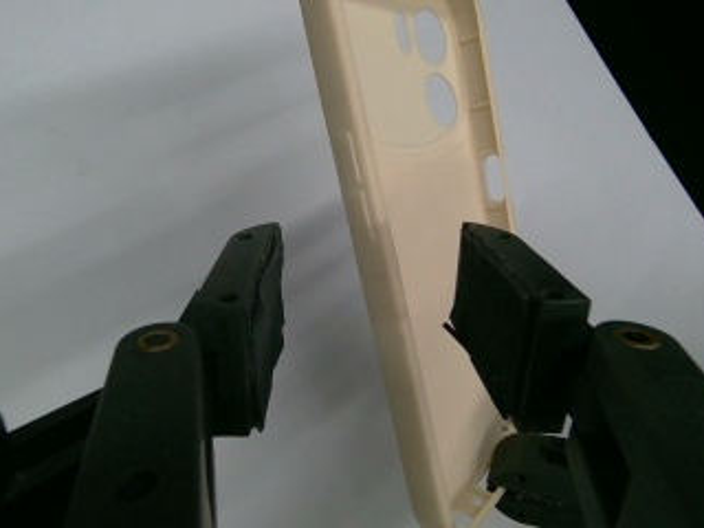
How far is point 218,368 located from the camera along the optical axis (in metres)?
0.078

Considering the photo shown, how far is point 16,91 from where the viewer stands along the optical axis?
0.188 metres

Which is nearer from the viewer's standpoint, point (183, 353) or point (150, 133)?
point (183, 353)

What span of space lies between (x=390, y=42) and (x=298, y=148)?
10.7 centimetres

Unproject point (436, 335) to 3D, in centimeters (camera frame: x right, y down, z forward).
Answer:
(2.7, 2.3, 15.3)

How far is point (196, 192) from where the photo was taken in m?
0.213

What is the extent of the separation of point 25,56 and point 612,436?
23.9 centimetres

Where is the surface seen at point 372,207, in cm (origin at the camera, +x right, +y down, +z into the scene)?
(0.5, -1.4, 12.0)

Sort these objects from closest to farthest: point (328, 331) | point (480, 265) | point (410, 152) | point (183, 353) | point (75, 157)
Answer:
point (183, 353)
point (480, 265)
point (410, 152)
point (75, 157)
point (328, 331)

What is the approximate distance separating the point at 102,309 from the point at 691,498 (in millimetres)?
188

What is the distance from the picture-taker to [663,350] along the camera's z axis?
7.0cm

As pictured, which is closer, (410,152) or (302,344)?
(410,152)

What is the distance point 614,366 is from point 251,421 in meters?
0.057

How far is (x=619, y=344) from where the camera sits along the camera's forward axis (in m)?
0.072

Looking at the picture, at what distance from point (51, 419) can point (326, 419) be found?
0.521ft

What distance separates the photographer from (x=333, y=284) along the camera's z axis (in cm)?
23.4

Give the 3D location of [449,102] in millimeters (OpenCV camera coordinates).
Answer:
(35, -58, 172)

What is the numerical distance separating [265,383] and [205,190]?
150 millimetres

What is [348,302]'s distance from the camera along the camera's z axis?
0.775ft

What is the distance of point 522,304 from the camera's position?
3.10 inches

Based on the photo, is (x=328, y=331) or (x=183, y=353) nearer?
(x=183, y=353)

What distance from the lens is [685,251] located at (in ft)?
1.318

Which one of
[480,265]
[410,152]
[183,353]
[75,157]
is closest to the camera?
[183,353]
